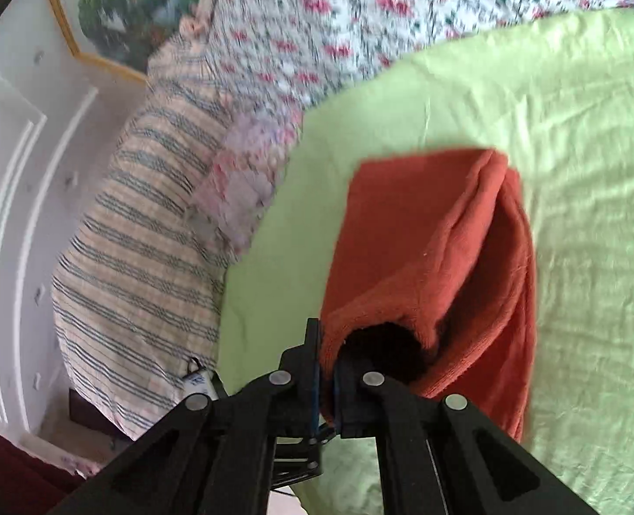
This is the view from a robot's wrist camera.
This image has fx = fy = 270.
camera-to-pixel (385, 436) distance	0.059 metres
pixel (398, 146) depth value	0.338 metres
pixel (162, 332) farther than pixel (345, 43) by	0.256 metres
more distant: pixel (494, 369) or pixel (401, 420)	Pixel (494, 369)
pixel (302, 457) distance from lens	0.209 metres
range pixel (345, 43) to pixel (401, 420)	0.486 metres
